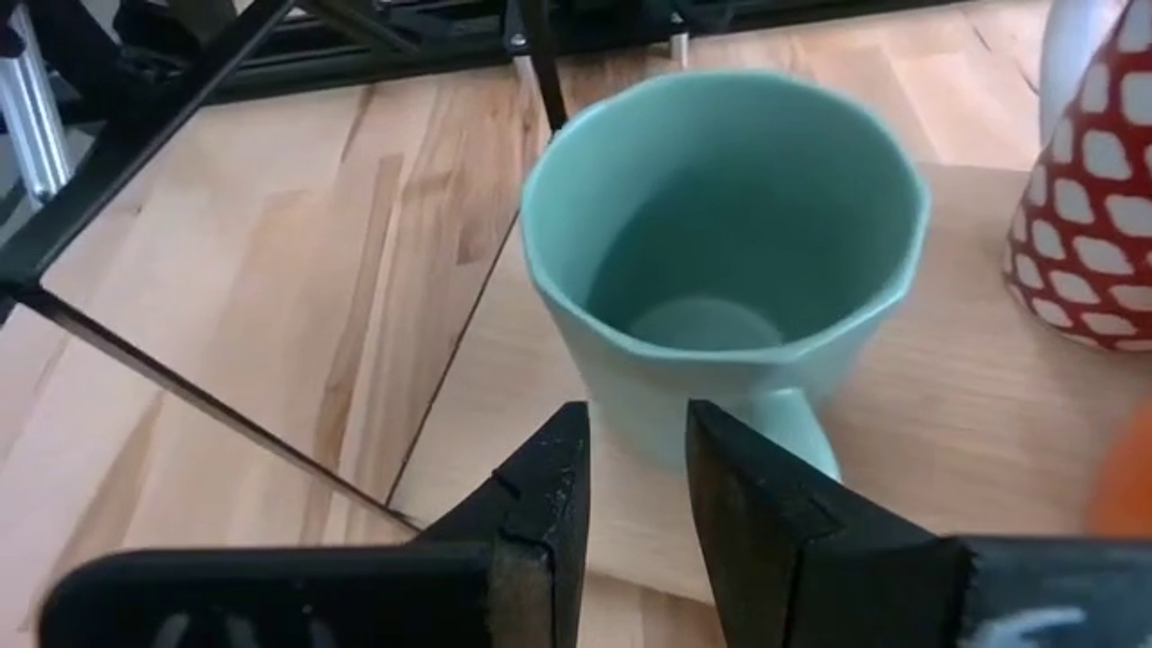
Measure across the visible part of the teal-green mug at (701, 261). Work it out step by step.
Real size ≈ 8.0 cm
Opposite edges: (524, 195), (876, 327)
Apparent size = √((876 − 524)² + (327 − 195)²) = 376 px
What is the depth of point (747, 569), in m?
0.075
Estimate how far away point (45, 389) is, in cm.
30.7
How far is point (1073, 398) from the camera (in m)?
0.192
